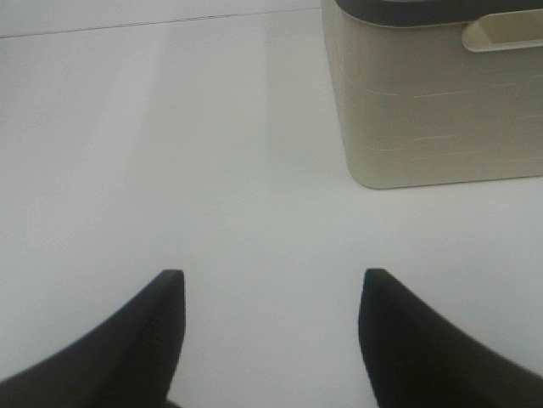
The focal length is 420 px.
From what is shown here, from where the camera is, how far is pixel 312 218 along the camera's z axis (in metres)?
0.382

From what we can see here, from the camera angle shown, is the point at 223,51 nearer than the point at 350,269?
No

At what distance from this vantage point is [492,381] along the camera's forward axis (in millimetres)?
67

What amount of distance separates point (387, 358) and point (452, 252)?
27.7cm

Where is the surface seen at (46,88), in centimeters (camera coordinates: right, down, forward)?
(-28.5, -12.7, 54.1)

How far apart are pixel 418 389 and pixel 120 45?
0.612m

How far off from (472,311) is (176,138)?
0.326 meters

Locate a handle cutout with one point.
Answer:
(500, 33)

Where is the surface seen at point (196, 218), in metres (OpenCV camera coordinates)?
(-0.070, 0.026, 0.392)

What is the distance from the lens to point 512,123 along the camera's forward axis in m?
0.333

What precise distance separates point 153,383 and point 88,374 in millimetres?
27

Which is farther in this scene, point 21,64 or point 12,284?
point 21,64

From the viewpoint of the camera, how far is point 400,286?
0.103 m

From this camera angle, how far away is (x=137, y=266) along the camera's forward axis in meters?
0.364

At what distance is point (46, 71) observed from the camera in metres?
0.567

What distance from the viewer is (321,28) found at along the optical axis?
22.77 inches

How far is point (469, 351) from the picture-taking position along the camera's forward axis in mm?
78

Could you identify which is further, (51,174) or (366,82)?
(51,174)
